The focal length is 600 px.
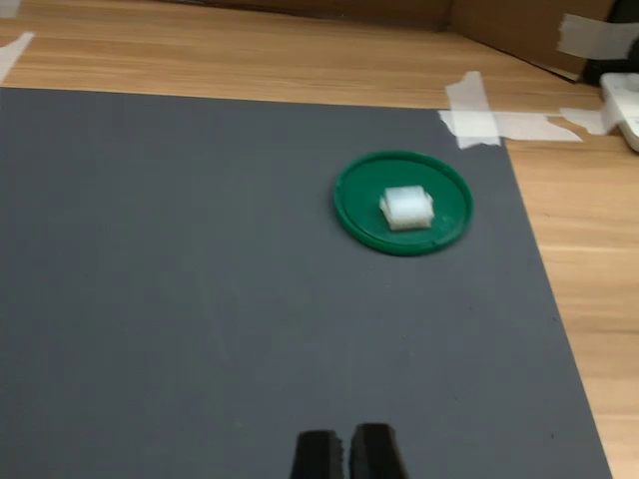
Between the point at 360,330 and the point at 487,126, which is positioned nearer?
the point at 360,330

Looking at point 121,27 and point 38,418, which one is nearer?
point 38,418

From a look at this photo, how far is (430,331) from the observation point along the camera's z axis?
32.4cm

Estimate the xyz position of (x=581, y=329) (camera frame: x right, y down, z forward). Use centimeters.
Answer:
(14.1, 4.8, 33.1)

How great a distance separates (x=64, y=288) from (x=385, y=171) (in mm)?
209

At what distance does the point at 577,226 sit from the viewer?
0.386 metres

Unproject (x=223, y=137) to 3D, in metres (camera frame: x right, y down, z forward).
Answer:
(-0.069, -0.073, 0.426)

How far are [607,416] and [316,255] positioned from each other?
17.2 cm

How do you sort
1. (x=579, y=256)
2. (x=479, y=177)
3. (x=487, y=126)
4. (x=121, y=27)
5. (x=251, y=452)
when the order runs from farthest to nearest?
(x=121, y=27) → (x=487, y=126) → (x=479, y=177) → (x=579, y=256) → (x=251, y=452)

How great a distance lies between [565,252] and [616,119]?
5.67 inches

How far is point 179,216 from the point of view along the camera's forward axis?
0.371 metres

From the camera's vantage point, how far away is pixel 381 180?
15.66 inches

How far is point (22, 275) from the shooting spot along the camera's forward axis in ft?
1.096

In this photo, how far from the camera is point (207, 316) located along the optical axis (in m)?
0.322

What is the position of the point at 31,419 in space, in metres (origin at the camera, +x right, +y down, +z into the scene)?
(-0.132, 0.081, 0.278)

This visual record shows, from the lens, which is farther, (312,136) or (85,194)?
(312,136)

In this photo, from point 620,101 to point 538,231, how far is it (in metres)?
0.152

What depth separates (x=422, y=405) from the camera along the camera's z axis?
29.5 centimetres

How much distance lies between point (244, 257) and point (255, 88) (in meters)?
0.175

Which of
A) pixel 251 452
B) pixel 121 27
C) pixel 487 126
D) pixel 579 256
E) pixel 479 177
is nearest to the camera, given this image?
pixel 251 452

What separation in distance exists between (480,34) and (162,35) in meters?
0.273

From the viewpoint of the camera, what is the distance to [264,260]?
35.1cm

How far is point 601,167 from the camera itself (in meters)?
0.428
